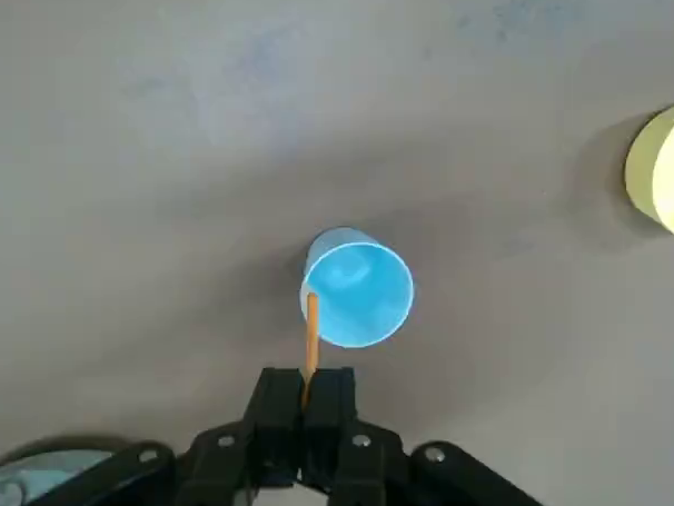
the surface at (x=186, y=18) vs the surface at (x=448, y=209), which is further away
the surface at (x=448, y=209)
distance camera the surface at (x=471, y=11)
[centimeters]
About 32.0 centimeters.
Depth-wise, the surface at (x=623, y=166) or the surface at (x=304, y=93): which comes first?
Closer: the surface at (x=304, y=93)
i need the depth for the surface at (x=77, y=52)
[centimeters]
Depth: 29.6 centimeters.
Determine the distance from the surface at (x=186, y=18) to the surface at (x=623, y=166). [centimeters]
Best guess: 37.1 centimeters.
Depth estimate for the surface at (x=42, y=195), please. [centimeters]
I'd say 32.0 centimeters.
